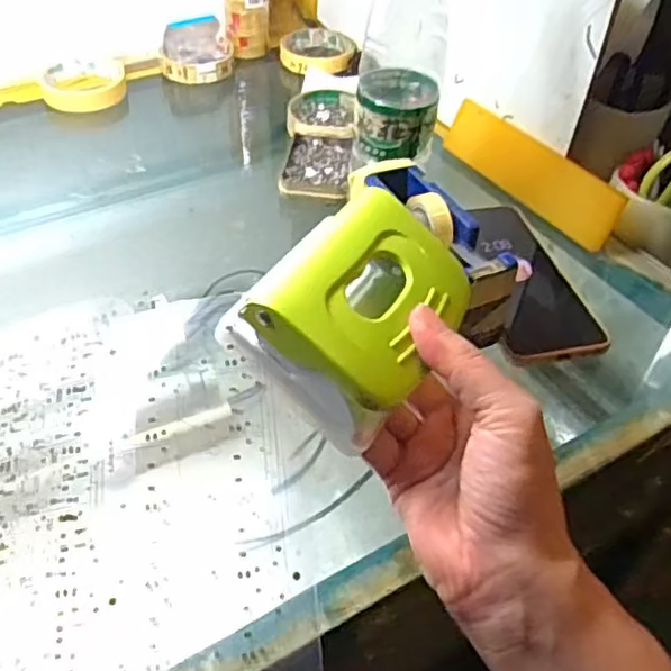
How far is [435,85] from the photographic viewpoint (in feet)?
1.733

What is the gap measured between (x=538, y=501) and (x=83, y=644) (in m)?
0.173

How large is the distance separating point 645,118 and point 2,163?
68.3 centimetres

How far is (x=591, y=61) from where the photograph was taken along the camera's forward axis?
1.754 feet

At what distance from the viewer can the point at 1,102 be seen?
705mm

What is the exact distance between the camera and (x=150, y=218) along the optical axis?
2.858 feet

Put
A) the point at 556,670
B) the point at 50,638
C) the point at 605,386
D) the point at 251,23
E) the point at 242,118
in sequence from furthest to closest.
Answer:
the point at 242,118 > the point at 251,23 > the point at 605,386 > the point at 556,670 > the point at 50,638

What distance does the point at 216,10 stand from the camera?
782mm

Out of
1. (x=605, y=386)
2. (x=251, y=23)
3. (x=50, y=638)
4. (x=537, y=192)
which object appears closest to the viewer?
(x=50, y=638)

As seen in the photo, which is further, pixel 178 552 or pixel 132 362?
pixel 132 362

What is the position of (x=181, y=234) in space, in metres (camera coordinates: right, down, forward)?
(-0.187, -0.123, 0.839)

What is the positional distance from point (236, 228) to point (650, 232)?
1.498 ft

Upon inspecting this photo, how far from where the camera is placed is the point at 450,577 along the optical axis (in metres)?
0.281

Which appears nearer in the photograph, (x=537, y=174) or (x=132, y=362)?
(x=132, y=362)

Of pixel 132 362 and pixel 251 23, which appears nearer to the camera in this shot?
pixel 132 362

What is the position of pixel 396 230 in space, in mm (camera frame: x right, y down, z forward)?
(27, -47, 312)

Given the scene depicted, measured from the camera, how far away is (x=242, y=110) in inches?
34.62

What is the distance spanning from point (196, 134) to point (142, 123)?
70mm

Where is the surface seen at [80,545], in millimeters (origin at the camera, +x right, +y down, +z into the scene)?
(-95, 78, 260)

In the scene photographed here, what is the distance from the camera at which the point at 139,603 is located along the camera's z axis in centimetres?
25.0

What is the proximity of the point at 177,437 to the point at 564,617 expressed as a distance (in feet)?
0.528

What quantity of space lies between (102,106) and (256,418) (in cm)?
57.2

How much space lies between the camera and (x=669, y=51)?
622 millimetres
